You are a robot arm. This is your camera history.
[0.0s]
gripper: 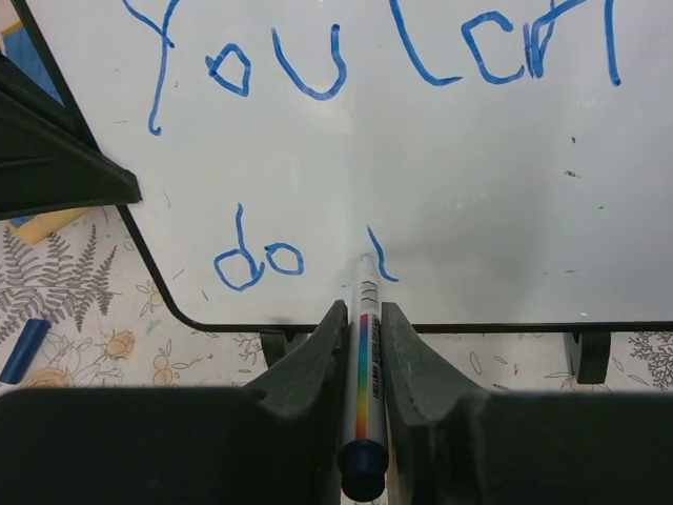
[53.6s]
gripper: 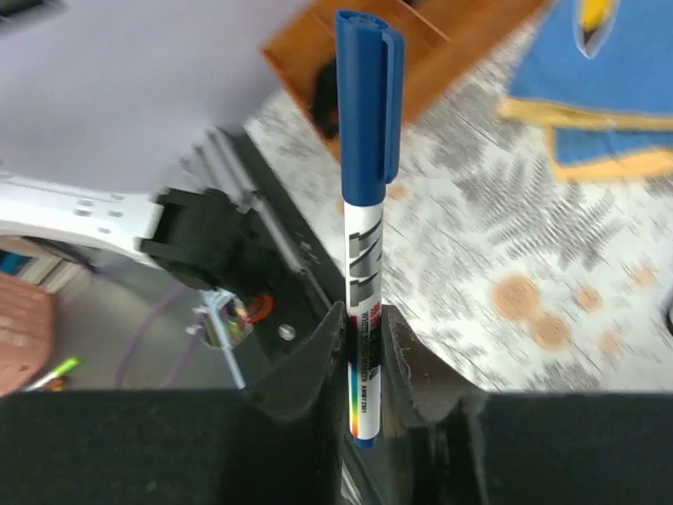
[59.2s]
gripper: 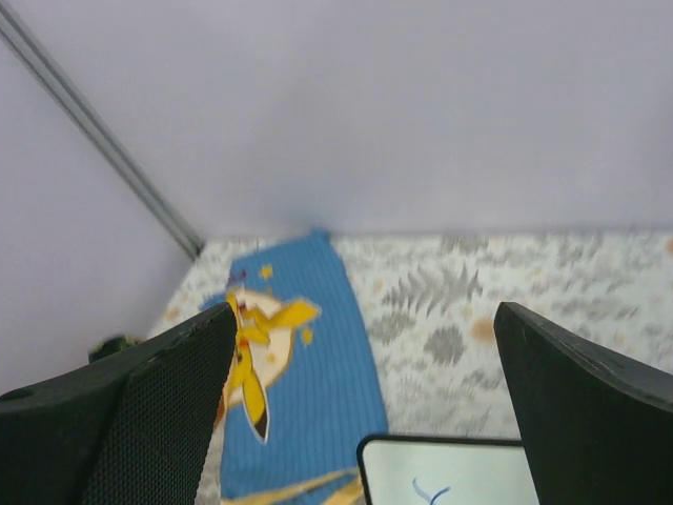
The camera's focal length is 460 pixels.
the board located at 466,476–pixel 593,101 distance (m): 0.44
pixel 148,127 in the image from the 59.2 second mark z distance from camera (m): 0.78
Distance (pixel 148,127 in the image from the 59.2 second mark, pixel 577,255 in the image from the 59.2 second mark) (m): 0.71
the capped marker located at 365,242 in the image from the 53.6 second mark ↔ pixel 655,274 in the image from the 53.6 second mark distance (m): 0.32
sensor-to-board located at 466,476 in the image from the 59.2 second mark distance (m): 0.34
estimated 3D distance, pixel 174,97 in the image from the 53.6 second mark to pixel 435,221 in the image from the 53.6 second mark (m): 0.44
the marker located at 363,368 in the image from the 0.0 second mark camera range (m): 0.11
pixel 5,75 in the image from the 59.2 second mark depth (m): 0.70
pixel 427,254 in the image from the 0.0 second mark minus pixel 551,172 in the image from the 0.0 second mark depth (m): 0.03
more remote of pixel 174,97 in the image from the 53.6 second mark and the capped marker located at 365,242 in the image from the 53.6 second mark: pixel 174,97 in the image from the 53.6 second mark
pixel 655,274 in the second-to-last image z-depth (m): 0.33
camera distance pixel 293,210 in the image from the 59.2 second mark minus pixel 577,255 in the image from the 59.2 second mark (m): 0.20
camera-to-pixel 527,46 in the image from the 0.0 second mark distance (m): 0.15
